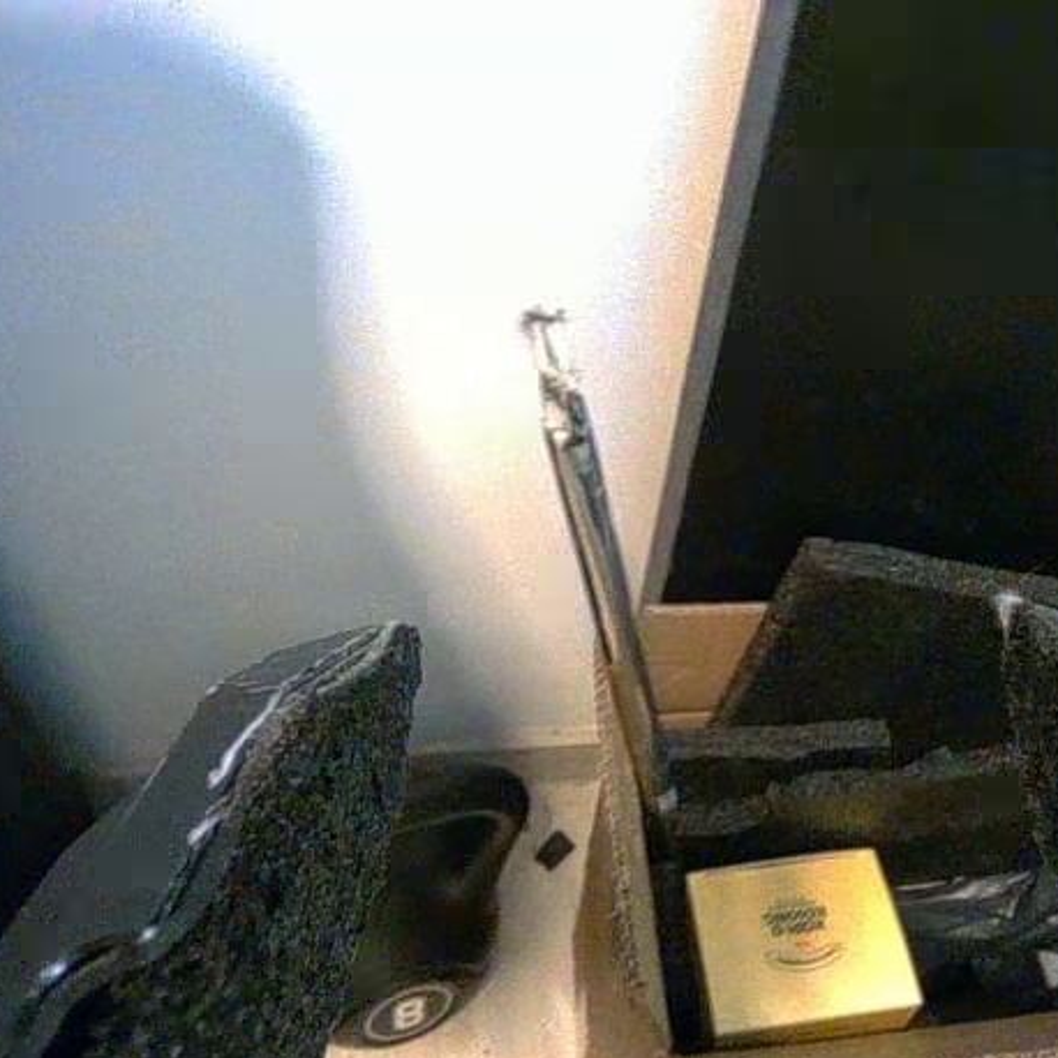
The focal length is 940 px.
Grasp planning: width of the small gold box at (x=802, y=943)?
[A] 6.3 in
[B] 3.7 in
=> [B] 3.7 in
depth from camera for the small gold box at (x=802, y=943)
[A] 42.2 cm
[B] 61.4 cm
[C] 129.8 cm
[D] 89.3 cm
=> [A] 42.2 cm
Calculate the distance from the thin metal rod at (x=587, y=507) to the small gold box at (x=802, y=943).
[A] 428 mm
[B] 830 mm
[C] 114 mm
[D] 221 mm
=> [D] 221 mm
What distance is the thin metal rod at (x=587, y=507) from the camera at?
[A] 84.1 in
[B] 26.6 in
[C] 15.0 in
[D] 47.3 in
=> [C] 15.0 in
